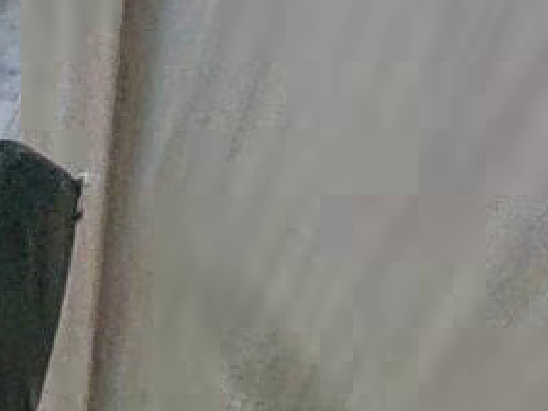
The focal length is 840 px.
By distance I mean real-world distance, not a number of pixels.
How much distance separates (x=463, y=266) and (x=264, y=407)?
0.069 metres

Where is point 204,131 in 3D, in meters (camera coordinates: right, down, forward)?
(-0.011, -0.012, 0.137)

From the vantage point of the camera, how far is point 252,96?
0.426ft

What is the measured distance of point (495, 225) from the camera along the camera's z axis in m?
0.126

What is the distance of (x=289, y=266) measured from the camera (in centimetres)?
15.2

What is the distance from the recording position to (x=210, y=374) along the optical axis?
18.4 cm

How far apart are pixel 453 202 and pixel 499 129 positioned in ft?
0.051

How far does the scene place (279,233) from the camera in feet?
0.484

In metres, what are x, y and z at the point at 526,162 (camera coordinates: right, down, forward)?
(0.035, -0.006, 0.117)

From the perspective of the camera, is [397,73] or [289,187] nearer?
[397,73]

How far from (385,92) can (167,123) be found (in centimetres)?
3.8

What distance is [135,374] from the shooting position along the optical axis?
193 millimetres

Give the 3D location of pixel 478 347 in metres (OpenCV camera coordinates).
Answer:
(0.034, 0.024, 0.143)

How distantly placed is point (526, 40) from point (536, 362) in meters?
0.058

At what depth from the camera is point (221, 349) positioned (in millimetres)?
177

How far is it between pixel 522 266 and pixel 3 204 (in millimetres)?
80

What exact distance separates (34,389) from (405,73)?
63 millimetres

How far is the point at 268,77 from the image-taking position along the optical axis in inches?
4.97

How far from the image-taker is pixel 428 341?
14.8cm
